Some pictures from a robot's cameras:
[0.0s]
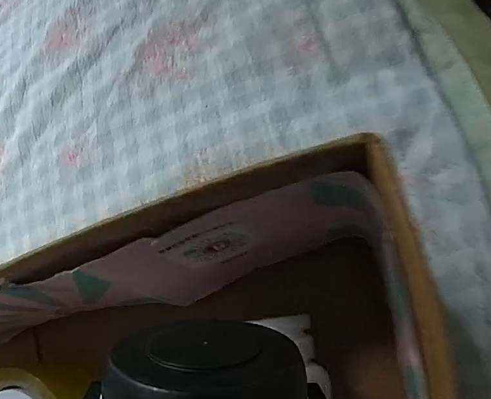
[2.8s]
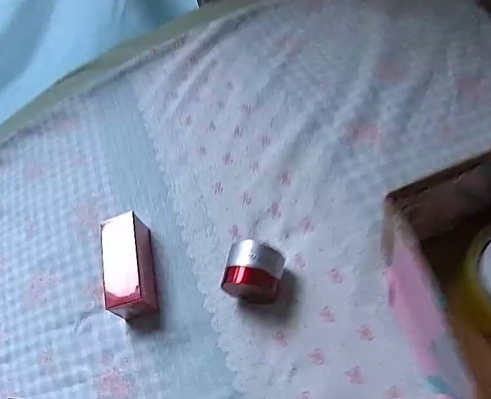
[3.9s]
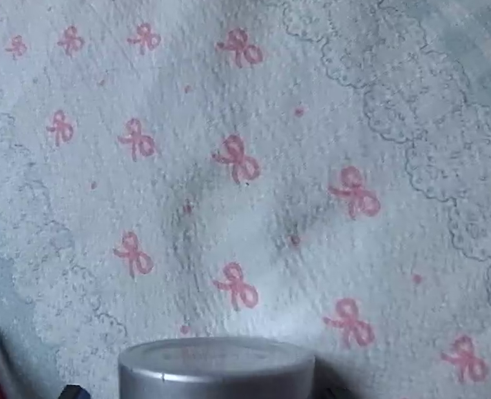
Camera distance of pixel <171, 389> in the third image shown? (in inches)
~3.0 inches

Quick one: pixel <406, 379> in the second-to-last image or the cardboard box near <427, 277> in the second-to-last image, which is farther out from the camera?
pixel <406, 379> in the second-to-last image

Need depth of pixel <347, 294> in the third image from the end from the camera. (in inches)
~6.7 inches

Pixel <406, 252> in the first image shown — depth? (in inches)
~3.3 inches

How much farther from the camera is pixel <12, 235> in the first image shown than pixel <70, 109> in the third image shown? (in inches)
4.3 inches

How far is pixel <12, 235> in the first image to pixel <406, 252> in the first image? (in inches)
~10.5 inches

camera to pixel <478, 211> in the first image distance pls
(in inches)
~6.4 inches

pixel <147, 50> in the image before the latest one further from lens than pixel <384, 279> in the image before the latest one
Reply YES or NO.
YES

